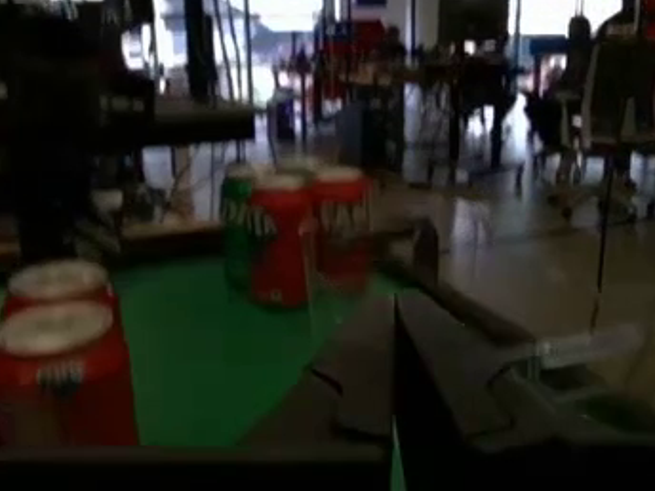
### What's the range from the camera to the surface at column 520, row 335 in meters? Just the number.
0.519

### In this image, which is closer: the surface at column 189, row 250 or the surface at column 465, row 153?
surface at column 189, row 250

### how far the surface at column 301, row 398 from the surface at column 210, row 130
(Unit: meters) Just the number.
1.101

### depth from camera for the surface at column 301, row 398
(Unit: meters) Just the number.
0.068

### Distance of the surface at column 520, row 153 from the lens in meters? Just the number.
4.767

